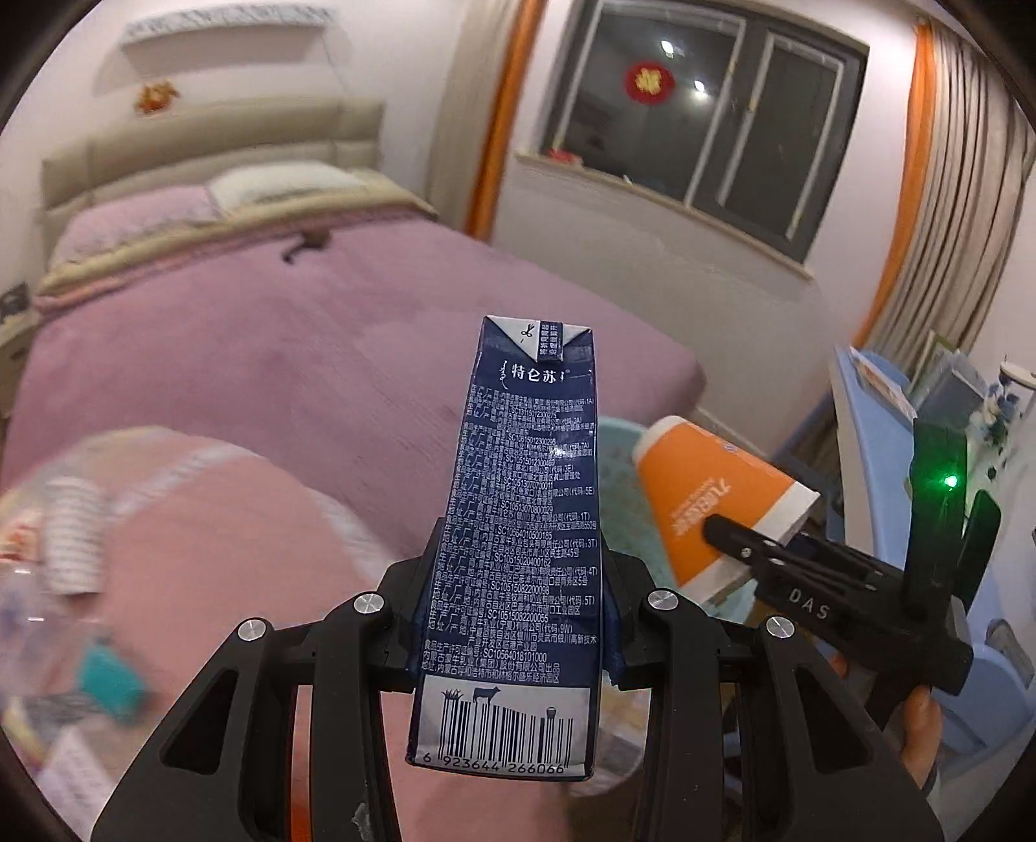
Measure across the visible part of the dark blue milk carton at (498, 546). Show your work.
Physical size ≈ 4.0 cm
Edge pixels: (439, 542), (601, 555)
Size in the image = √((601 − 439)² + (555 − 542)²) = 163 px
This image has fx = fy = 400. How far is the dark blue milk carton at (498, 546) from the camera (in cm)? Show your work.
Depth = focal length × physical size ÷ size in the image = 400 × 4.0 ÷ 163 = 9.8 cm
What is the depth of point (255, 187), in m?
1.068
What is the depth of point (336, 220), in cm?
129.1
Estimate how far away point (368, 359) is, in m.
0.695
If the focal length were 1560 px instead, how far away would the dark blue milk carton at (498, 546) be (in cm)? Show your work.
Depth = focal length × physical size ÷ size in the image = 1560 × 4.0 ÷ 163 = 38.3 cm
